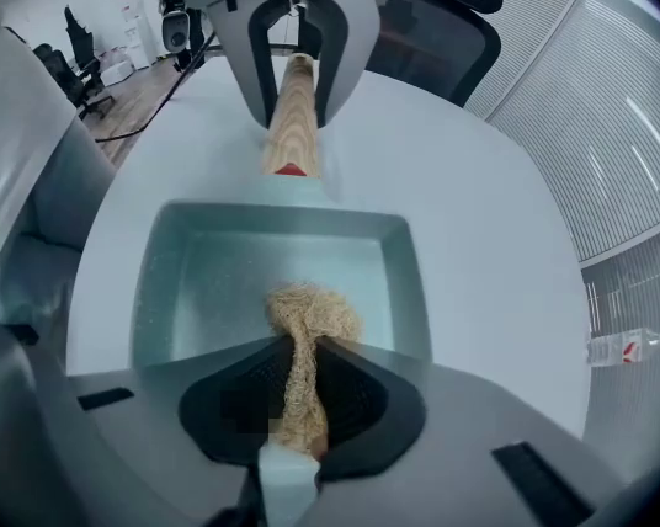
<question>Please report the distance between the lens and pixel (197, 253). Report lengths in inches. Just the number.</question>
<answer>4.5</answer>
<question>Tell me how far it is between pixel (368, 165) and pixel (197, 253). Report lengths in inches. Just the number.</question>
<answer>6.8</answer>
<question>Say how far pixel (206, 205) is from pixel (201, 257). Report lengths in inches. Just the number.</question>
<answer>1.6</answer>
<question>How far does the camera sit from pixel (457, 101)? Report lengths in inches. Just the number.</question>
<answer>14.5</answer>
